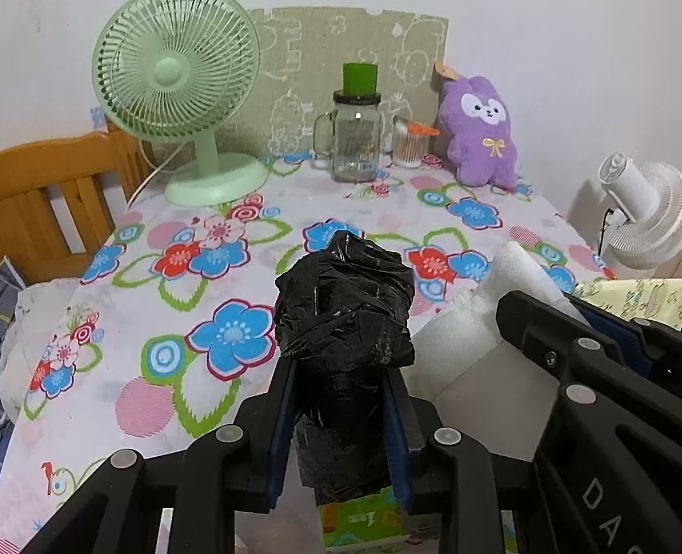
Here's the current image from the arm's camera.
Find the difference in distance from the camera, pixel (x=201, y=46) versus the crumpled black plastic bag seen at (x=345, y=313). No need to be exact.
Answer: about 20 centimeters
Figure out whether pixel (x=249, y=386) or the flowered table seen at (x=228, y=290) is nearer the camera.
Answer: pixel (x=249, y=386)
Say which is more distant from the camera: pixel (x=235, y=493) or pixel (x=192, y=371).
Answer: pixel (x=192, y=371)
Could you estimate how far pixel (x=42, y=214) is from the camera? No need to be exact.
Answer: about 58 centimeters
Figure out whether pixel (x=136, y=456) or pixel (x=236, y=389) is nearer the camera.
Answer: pixel (x=136, y=456)
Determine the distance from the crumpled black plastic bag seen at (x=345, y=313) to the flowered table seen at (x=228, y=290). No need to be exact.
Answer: about 27 centimeters
